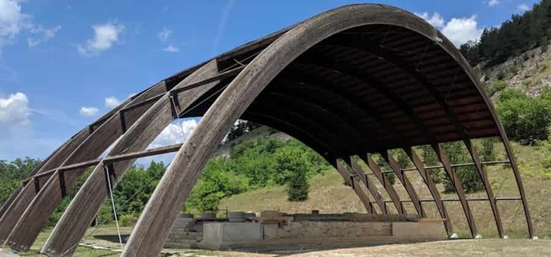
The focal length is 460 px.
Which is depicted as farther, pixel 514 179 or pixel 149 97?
pixel 514 179

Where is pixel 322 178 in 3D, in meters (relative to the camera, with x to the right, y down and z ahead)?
(4.67, 4.97, 45.53)

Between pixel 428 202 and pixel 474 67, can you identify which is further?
pixel 474 67

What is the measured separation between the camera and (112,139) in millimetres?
14125

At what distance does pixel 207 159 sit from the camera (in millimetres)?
9773

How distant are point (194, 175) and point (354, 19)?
688cm

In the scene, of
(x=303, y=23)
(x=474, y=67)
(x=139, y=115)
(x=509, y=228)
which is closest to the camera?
(x=303, y=23)

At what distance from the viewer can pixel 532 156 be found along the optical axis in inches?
1644

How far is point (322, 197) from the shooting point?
39.8 metres

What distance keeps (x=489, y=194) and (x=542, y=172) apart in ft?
48.6

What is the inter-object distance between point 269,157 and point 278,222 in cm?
4062

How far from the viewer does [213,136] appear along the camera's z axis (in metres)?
9.91

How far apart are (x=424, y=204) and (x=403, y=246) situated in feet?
75.0

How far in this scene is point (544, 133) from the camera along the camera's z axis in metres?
46.8

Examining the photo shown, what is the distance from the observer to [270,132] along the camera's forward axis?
242 ft

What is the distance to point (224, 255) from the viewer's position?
12078 mm

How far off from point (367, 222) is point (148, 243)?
12.1 m

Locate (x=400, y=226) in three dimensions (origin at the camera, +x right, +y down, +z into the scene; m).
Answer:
(5.42, 4.25, 20.14)

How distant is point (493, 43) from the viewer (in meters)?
77.9

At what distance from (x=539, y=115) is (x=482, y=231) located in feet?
84.8

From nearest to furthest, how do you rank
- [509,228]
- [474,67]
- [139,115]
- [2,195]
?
[139,115], [509,228], [2,195], [474,67]

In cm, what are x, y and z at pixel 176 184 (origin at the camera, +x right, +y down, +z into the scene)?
(-198, 112, 924)
